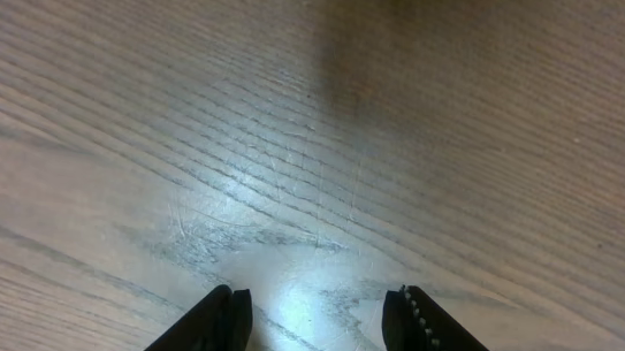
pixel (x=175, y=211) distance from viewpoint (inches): 8.0
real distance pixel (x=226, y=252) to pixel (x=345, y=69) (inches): 4.7
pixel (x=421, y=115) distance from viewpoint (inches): 7.3
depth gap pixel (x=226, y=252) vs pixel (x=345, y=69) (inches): 1.3
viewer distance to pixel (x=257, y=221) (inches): 8.1
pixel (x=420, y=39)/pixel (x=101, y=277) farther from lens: pixel (x=101, y=277)
